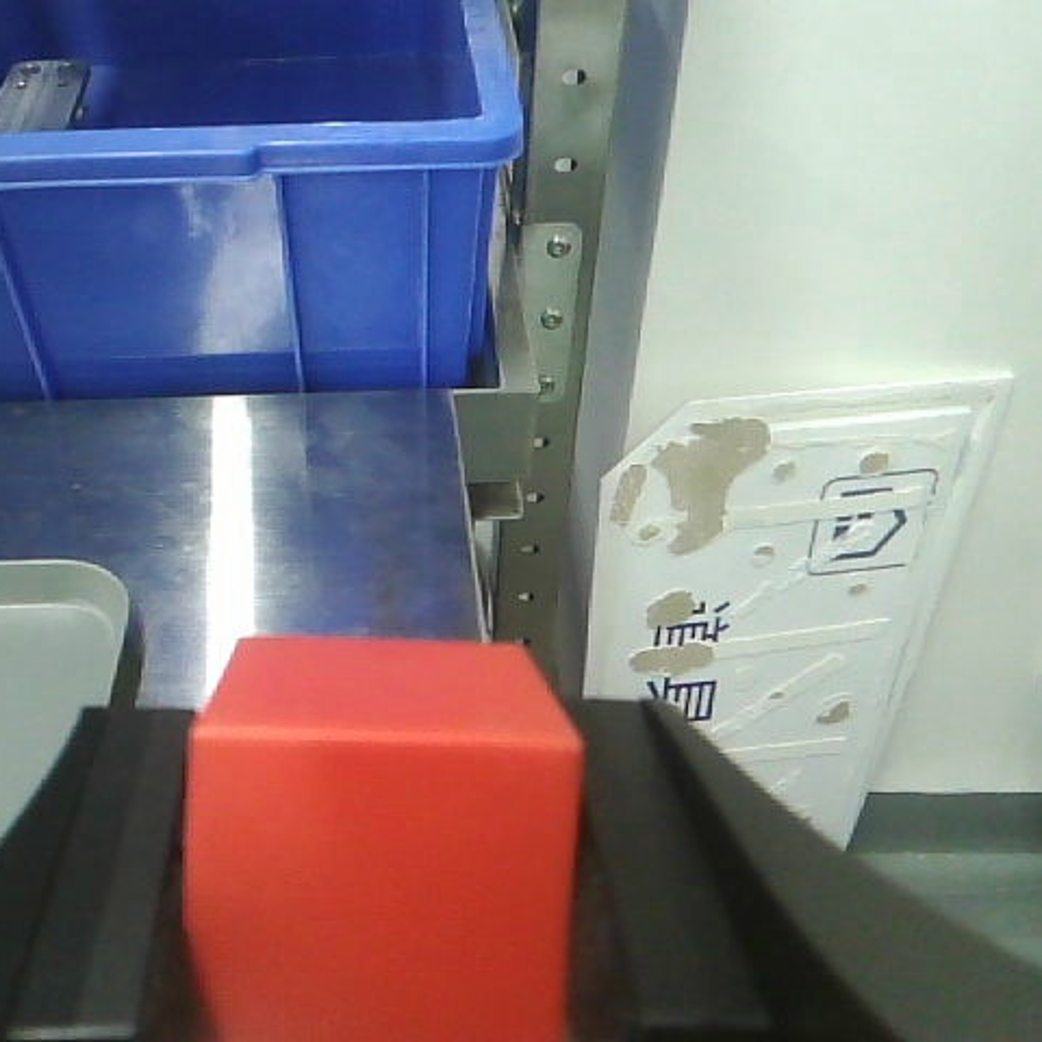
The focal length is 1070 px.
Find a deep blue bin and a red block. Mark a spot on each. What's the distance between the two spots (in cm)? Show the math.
Deep blue bin: at (263, 211), depth: about 49.4 cm
Red block: at (383, 786), depth: about 8.8 cm
Offset in the image plane: about 15.8 cm
Depth offset = 49.4 - 8.8 = 40.6 cm
Straight-line distance = sqrt(offset in the image plane^2 + depth offset^2) = sqrt(15.8^2 + 40.6^2) = 43.6 cm
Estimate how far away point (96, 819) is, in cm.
9.0
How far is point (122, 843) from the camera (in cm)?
8.7
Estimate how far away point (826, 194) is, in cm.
74.4
